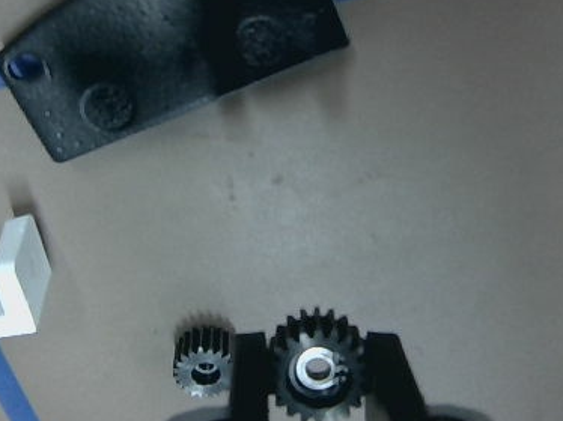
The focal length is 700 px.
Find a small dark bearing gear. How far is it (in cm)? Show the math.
Position in the image: (315, 349)
Opposite edges: (274, 368), (363, 361)
Size in pixels = √((363 - 274)² + (368 - 361)²) = 89 px
Actual size ≈ 1.8 cm
Depth = focal length × actual size / size in pixels = 700 × 1.8 / 89 = 14.2 cm
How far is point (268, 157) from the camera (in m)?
0.206
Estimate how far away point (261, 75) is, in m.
0.185
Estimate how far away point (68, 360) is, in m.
0.234
